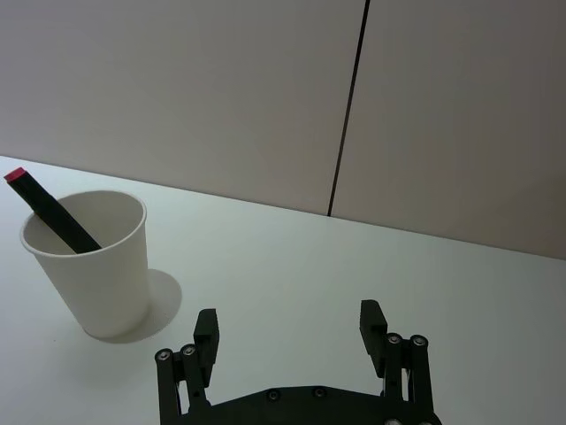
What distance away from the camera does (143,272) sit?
0.304 meters

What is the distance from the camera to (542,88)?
341 mm

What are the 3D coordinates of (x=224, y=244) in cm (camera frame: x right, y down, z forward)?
(-7.0, 3.9, 43.2)

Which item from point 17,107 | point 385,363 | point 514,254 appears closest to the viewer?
point 385,363

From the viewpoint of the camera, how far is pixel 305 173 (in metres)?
0.464

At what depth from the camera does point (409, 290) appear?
1.285ft

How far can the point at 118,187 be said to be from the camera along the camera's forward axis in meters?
0.515

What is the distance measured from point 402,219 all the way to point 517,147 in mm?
154

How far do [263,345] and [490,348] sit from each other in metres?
0.222

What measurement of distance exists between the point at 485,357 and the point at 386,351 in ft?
0.829

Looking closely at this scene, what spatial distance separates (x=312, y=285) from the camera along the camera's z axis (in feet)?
1.277

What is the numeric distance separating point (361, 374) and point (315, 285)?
10.8cm

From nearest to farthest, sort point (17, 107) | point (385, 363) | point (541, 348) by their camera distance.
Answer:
point (385, 363) → point (541, 348) → point (17, 107)

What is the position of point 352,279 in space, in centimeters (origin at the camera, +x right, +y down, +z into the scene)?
(8.2, 7.6, 40.1)

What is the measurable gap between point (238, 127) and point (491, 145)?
0.976 feet

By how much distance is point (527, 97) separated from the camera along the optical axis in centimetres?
34.9

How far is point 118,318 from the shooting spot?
302 millimetres

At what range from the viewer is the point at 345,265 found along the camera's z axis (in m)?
0.418

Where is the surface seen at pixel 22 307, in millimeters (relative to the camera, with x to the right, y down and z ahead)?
(-253, 93, 338)

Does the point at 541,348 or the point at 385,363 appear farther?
the point at 541,348

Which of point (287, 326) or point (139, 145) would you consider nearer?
point (287, 326)

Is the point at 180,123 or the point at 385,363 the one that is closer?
the point at 385,363

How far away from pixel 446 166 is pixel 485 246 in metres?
0.133
